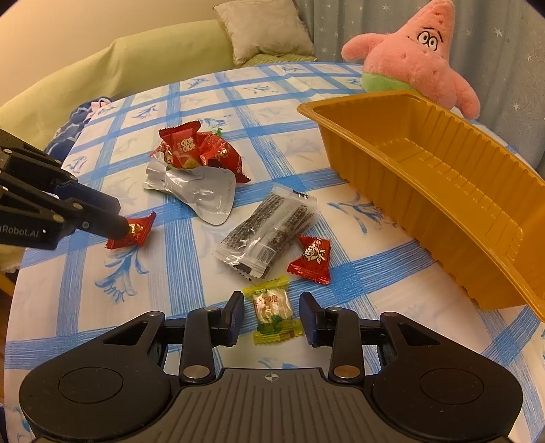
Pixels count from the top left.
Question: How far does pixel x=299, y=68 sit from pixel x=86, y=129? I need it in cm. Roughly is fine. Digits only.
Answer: 51

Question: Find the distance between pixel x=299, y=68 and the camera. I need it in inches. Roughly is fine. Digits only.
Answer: 22

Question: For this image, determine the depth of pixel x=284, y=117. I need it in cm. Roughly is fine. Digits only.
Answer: 36

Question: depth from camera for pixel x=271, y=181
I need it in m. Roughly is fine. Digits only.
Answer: 0.26

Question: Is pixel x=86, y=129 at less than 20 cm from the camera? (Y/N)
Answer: N

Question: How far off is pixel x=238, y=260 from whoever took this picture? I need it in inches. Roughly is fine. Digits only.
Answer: 7

